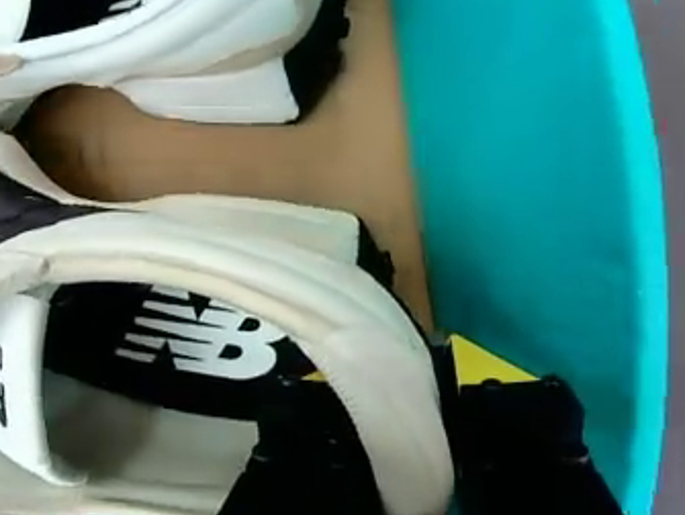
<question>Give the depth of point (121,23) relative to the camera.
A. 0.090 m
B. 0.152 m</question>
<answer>A.</answer>
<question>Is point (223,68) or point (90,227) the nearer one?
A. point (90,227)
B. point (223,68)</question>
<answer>A.</answer>
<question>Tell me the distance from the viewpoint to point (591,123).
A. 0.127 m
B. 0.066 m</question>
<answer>B.</answer>
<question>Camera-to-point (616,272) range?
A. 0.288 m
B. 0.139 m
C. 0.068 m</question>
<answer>C.</answer>
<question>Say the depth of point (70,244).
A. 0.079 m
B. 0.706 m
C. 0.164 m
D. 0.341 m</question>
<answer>A.</answer>
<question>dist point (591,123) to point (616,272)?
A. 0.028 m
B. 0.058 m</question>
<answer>A.</answer>
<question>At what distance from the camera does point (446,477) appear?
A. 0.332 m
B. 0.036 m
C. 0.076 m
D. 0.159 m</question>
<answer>C.</answer>
